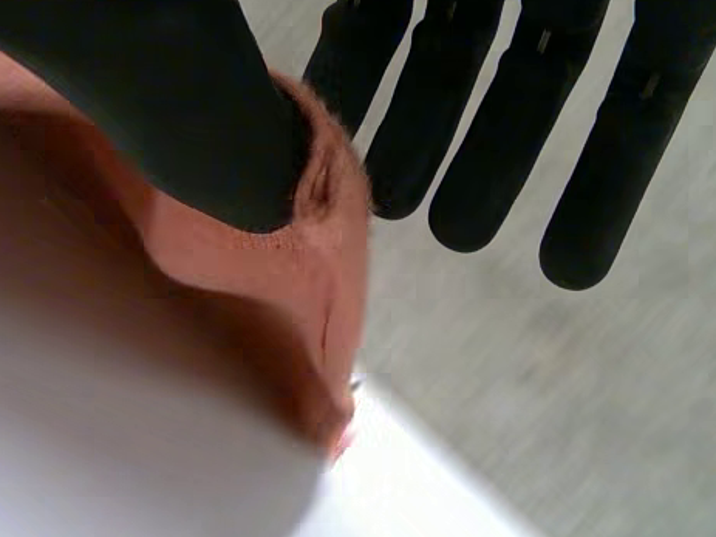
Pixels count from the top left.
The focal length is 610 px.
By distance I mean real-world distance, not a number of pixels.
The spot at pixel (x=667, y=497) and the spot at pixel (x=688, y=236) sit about 22.2 centimeters from each other.
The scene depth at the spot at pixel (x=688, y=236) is 49.5 centimeters.
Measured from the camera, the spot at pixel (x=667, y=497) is 50.2 centimeters away.
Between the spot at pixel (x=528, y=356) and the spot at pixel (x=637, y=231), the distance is 14.4 centimeters.
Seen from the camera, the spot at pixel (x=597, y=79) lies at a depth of 51.6 centimeters.
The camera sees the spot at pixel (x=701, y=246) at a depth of 49.2 centimeters.
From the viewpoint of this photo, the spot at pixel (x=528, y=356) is 54.2 centimeters away.
